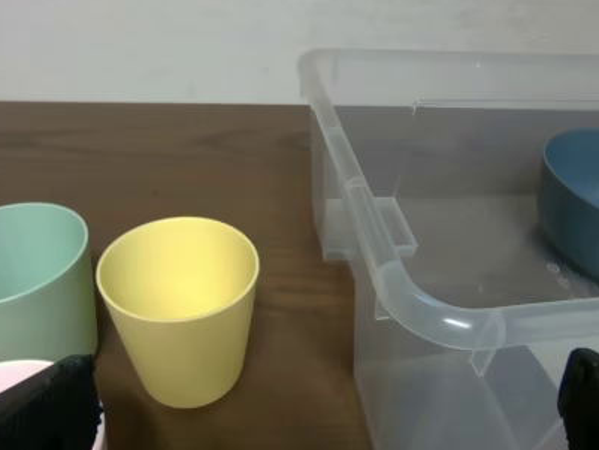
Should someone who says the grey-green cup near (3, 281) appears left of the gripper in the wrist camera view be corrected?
No.

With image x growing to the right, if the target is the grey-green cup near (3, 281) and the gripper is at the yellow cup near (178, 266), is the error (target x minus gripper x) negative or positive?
Negative.

